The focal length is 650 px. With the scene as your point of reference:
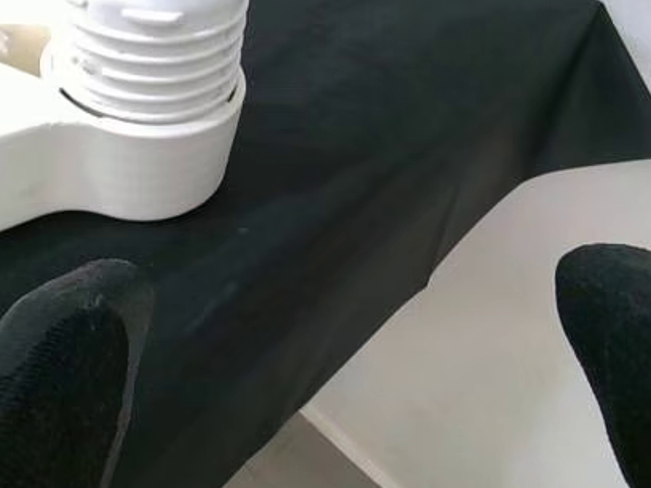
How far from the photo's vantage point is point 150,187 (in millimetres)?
234

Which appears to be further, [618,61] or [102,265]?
[618,61]

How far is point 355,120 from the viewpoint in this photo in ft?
1.04

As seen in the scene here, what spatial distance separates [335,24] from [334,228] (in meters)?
0.15

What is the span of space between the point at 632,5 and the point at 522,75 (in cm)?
11.3

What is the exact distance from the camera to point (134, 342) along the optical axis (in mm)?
91

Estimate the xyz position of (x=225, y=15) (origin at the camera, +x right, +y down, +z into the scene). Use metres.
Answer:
(-0.033, -0.076, 0.210)

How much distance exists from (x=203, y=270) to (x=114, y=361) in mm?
151

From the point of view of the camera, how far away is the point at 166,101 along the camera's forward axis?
21.2 centimetres

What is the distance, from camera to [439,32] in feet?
1.27

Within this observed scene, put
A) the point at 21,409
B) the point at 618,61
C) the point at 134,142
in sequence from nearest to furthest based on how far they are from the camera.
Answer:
the point at 21,409
the point at 134,142
the point at 618,61

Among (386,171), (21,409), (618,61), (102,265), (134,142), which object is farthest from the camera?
(618,61)

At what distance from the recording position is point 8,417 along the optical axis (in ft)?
0.21

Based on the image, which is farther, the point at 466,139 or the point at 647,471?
the point at 466,139

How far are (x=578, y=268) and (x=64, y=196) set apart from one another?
0.625ft

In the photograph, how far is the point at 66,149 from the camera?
0.22 m

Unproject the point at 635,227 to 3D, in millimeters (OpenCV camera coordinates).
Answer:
(235, -13, 497)

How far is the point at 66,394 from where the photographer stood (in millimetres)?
74

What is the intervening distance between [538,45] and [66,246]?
0.31 metres

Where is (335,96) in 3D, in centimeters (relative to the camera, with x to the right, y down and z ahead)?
(0.5, -7.5, 32.6)

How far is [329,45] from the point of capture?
0.35 metres

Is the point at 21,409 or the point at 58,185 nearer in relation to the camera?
the point at 21,409

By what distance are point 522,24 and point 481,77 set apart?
0.07m
